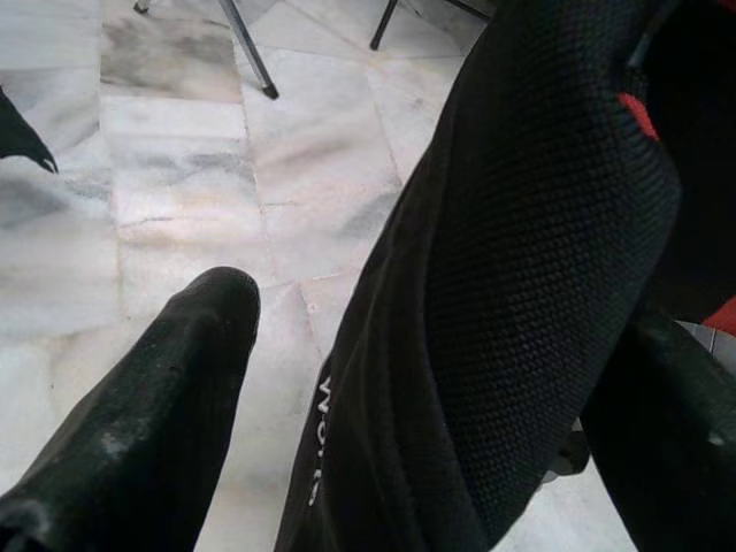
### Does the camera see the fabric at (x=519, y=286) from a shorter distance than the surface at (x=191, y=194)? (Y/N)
Y.

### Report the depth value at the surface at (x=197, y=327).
~71 mm.

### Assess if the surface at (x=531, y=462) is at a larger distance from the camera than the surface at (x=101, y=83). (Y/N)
N.

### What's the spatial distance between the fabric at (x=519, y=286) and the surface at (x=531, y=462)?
~24 mm.

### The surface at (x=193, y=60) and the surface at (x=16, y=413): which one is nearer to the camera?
The surface at (x=16, y=413).

